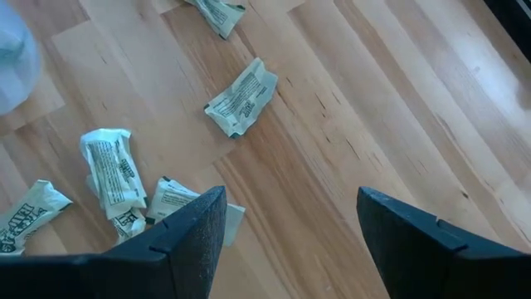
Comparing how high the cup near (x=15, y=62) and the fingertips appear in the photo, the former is higher.
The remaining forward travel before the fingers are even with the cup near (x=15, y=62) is 9.2 cm.
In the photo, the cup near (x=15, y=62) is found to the left of the gripper.
